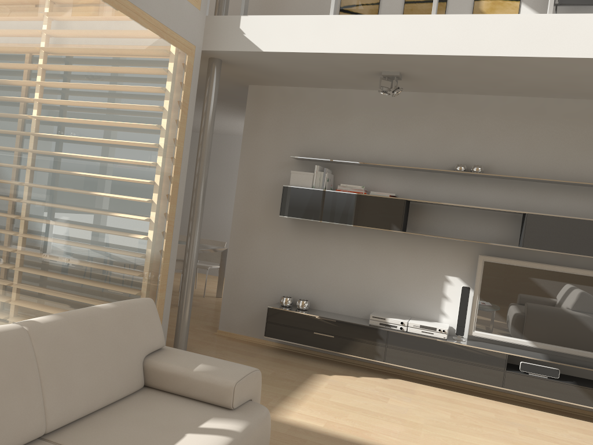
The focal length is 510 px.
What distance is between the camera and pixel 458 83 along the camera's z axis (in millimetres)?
4451

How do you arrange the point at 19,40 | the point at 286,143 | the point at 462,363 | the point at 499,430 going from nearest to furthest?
1. the point at 19,40
2. the point at 499,430
3. the point at 462,363
4. the point at 286,143

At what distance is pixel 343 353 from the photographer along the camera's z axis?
15.8 ft

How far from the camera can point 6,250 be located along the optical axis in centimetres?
284

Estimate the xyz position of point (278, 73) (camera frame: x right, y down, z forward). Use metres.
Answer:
(-0.17, -1.42, 4.90)

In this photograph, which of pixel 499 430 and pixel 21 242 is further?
pixel 499 430

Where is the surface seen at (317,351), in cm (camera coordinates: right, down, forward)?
(21, 130, 519)

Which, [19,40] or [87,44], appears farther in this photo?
[87,44]

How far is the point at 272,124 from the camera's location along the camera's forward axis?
17.7ft

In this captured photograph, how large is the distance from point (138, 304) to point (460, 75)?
10.2 ft

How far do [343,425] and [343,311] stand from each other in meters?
1.66

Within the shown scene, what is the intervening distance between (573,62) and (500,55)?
1.63ft

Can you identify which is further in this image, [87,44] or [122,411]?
[87,44]

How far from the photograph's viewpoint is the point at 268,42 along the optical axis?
13.9 ft

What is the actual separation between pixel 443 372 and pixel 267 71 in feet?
10.4

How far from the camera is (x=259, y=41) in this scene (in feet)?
14.0

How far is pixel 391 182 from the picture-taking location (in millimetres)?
4986

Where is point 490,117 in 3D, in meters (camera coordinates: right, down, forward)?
(1.78, -0.96, 4.71)

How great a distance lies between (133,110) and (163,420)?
2.28m

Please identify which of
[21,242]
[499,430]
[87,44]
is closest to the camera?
[21,242]

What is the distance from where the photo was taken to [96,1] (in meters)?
3.23

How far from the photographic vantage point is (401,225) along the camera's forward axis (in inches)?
183

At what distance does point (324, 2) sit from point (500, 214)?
2.74m
